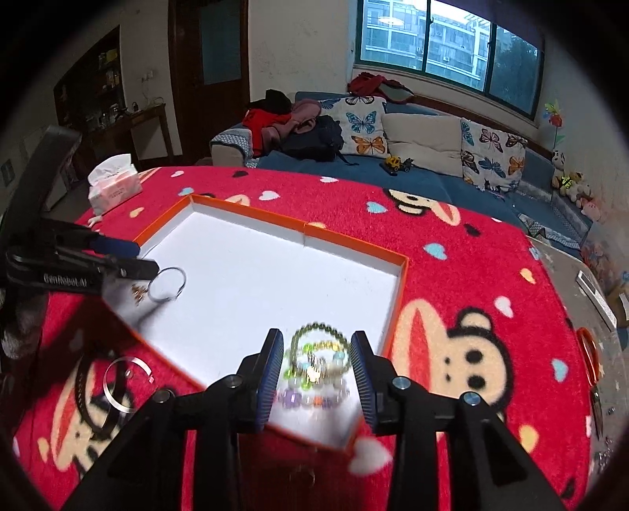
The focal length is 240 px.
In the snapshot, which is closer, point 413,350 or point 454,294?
point 413,350

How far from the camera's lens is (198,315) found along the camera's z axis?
20.8 cm

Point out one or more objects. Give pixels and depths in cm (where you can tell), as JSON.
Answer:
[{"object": "dark band", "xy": [80, 397]}, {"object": "tissue box", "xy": [114, 187]}, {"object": "hoop", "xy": [167, 284]}, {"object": "red blanket", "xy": [452, 244], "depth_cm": 29.3}]

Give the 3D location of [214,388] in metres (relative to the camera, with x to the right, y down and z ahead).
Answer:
(-0.036, 0.041, 0.073)

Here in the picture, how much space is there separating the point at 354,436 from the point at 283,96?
1.63 meters

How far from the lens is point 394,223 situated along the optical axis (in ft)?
1.04

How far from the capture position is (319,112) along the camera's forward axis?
1.31 m

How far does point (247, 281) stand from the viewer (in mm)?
238

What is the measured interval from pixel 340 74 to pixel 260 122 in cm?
83.8

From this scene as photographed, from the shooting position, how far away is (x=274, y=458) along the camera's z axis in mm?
134

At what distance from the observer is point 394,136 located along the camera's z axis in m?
1.38

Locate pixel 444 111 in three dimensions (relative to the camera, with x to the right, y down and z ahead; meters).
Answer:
(1.041, -1.296, 1.432)

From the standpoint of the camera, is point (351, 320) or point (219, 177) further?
point (219, 177)

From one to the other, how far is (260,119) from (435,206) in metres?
1.23

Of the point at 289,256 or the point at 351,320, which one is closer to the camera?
the point at 351,320

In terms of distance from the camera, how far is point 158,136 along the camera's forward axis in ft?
6.28

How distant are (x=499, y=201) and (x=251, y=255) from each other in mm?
1604

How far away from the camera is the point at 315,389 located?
0.17 metres
